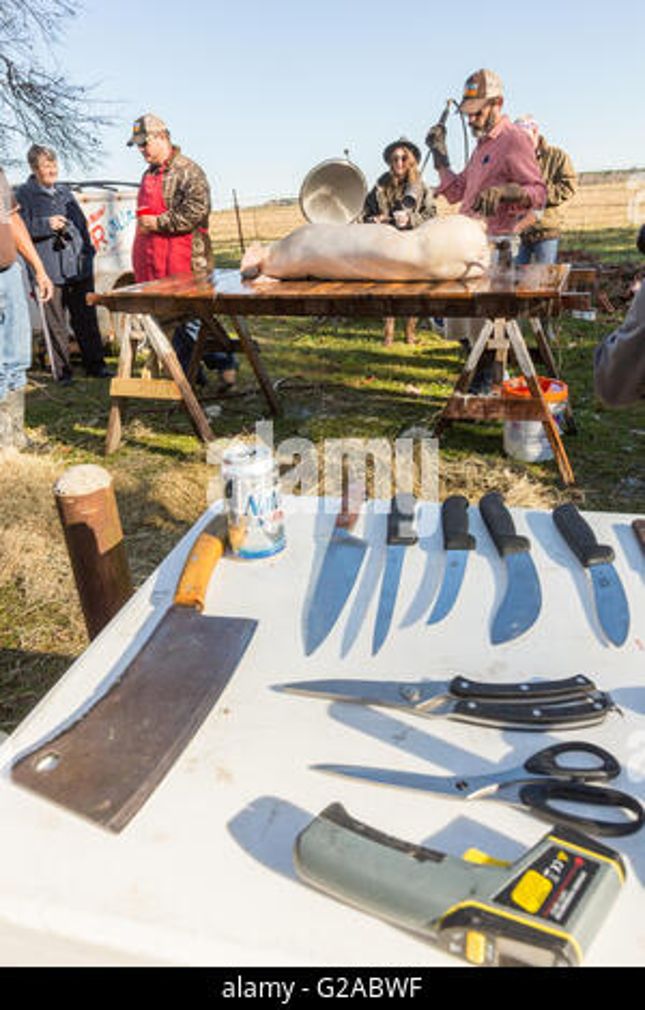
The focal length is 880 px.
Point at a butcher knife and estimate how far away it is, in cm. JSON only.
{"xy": [145, 705], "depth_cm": 71.3}
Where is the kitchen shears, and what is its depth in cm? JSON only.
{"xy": [474, 701], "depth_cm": 71.1}
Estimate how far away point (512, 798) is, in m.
0.633
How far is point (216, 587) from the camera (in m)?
0.886
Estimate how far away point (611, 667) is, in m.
0.752
